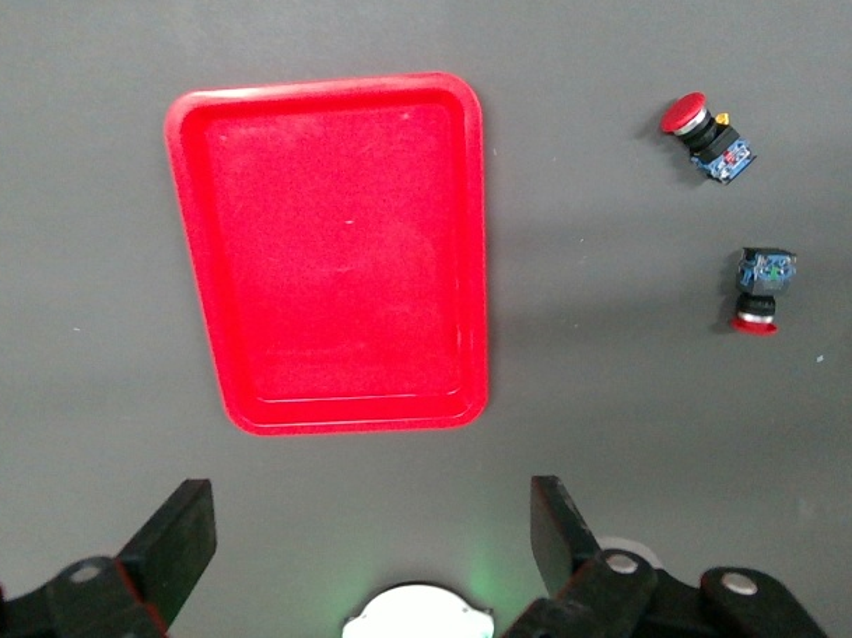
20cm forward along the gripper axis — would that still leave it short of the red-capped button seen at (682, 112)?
yes
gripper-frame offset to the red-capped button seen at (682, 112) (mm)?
right 235mm / up 198mm / forward 298mm
